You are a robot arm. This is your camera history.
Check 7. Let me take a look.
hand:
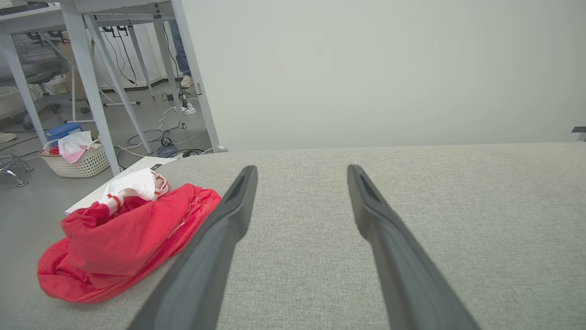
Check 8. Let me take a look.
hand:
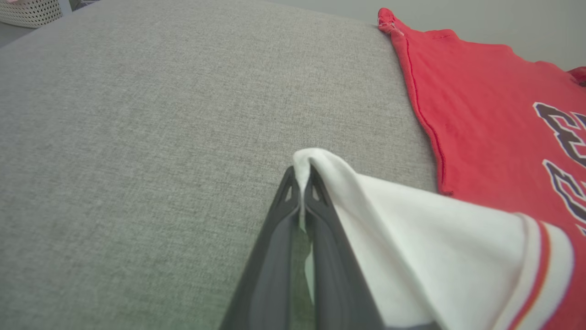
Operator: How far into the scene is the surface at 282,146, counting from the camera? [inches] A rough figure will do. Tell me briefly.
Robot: Roughly 5 inches.
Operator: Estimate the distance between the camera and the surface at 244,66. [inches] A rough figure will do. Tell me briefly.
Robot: About 7 inches from the camera.
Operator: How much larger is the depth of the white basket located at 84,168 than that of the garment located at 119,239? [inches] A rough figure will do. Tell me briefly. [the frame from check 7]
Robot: The white basket located at 84,168 is 34 inches farther back.
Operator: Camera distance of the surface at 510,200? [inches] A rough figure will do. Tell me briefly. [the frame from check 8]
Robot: Its depth is about 5 inches.
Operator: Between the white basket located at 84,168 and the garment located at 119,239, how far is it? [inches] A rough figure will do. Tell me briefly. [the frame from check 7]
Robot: Around 48 inches, point to point.
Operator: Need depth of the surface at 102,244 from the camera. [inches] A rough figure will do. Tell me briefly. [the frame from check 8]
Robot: Maybe 4 inches.
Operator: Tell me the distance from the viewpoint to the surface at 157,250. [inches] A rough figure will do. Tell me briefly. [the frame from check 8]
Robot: Looks like 4 inches.
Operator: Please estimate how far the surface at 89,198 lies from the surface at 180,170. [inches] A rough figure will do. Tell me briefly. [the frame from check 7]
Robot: approx 20 inches
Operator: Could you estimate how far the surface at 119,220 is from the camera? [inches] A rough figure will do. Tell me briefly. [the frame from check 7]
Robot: I'd say 8 inches.
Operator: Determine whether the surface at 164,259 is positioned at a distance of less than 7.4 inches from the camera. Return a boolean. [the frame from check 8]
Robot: true
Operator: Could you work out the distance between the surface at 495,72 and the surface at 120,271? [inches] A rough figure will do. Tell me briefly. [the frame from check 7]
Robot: Approximately 34 inches.
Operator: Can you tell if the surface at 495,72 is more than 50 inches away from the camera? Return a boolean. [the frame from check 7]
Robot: false
